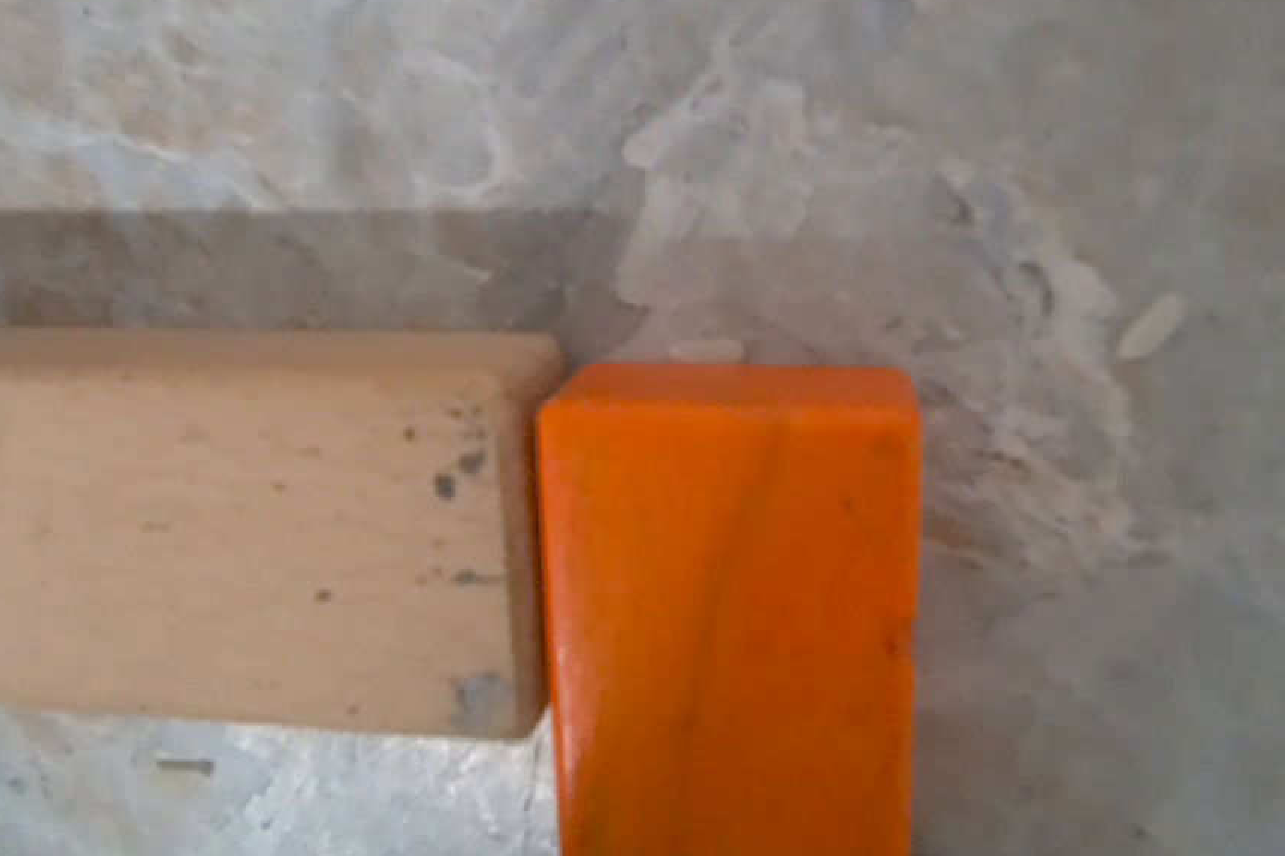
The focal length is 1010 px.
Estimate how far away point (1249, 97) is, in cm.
8.1
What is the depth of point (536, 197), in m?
0.091
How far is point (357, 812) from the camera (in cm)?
10.6
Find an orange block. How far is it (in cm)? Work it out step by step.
Location: (730, 483)
Edges: (557, 775), (911, 775)
Size in the image = 911 − 557 = 354 px
Physical size ≈ 2.8 cm
Depth = focal length × physical size ÷ size in the image = 1010 × 2.8 ÷ 354 = 8.0 cm
